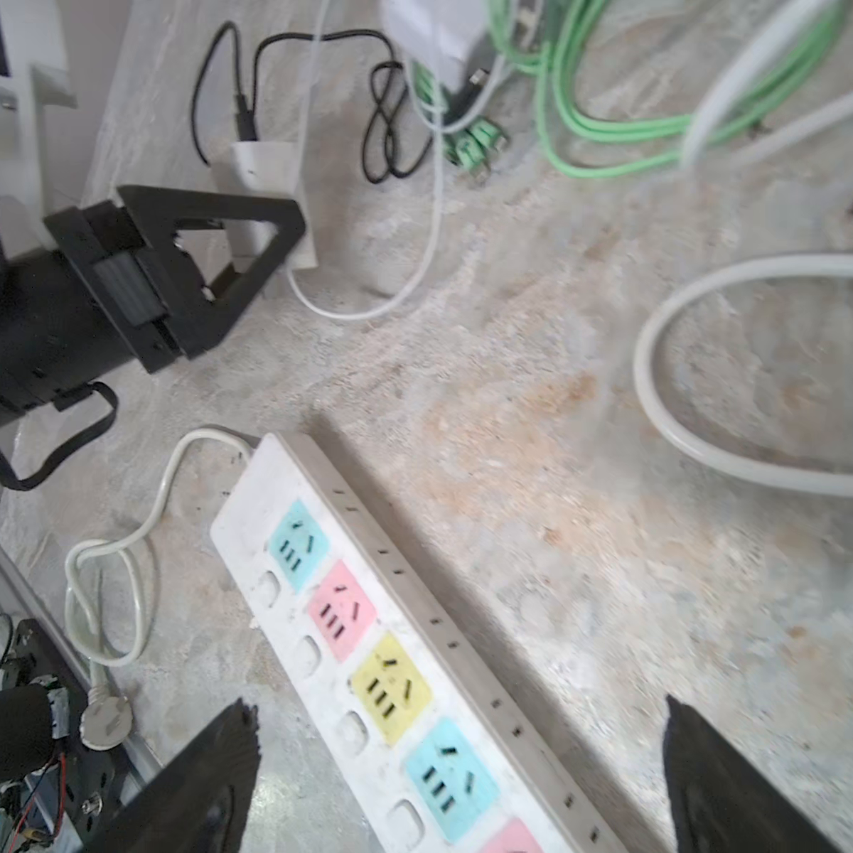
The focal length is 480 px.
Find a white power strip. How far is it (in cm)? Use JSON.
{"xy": [458, 780], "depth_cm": 19.3}
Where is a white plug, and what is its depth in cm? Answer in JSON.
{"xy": [254, 170], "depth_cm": 23.7}
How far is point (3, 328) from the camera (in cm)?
19.9
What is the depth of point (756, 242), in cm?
18.5
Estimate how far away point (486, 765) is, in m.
0.188
